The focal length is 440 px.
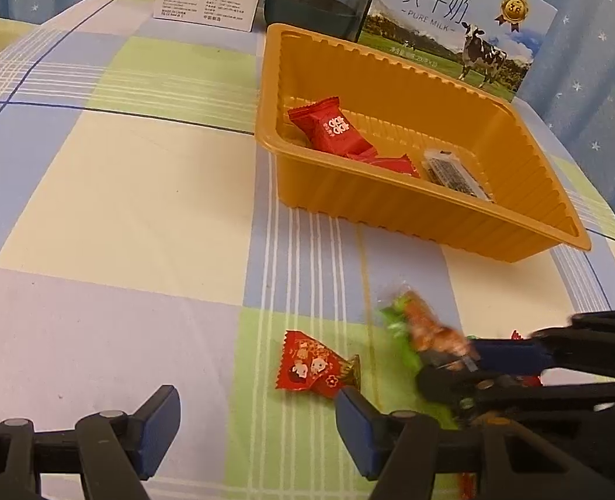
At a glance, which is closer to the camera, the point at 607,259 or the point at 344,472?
the point at 344,472

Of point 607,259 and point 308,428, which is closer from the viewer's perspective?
point 308,428

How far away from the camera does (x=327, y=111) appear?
1.151 ft

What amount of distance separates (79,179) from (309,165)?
15.5cm

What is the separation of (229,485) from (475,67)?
25.27 inches

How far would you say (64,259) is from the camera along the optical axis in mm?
221

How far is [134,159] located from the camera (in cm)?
29.6

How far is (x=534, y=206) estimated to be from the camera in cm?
36.3

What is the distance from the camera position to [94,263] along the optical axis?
0.743 feet

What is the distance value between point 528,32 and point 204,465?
688 millimetres

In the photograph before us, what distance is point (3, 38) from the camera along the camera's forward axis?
2.629 feet

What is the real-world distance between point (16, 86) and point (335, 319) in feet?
1.153

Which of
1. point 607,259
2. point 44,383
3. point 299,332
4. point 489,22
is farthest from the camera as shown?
point 489,22

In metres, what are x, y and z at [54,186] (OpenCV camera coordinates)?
(-0.168, -0.046, 0.255)

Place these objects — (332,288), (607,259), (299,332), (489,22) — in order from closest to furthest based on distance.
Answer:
1. (299,332)
2. (332,288)
3. (607,259)
4. (489,22)

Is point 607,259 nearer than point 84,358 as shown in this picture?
No

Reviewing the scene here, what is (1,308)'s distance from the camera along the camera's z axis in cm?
18.7

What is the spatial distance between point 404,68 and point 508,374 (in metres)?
0.313

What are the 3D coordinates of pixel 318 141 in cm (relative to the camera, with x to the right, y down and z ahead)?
(1.0, -8.9, 35.1)

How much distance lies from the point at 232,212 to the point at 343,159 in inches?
3.32

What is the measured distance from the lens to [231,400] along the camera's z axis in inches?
7.85

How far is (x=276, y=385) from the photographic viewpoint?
0.668ft

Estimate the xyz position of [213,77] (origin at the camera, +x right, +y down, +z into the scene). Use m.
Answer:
(-0.091, -0.176, 0.411)
